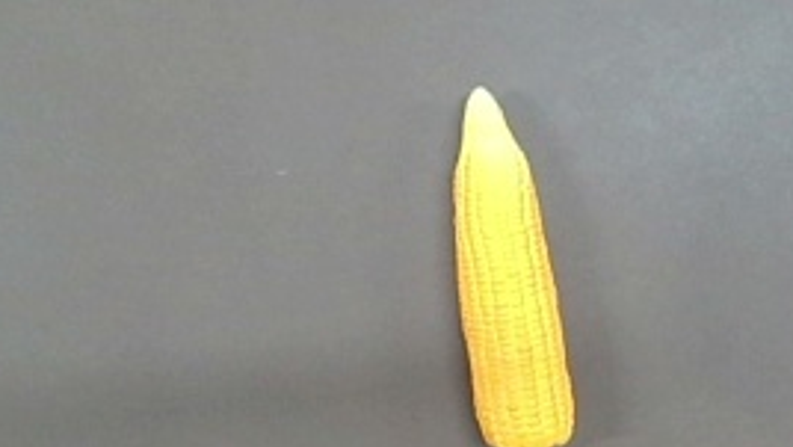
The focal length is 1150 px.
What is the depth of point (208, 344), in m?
0.602
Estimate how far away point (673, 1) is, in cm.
57.4
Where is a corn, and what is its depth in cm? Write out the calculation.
Position in the image: (504, 270)
Edge pixels: (462, 305), (555, 290)
Span in the image = √((555 - 462)² + (305 - 290)²) = 94 px
Actual span ≈ 4.7 cm
Distance = focal length · actual span / span in the image = 1150 · 4.7 / 94 = 57.5 cm
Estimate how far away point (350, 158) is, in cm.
58.7
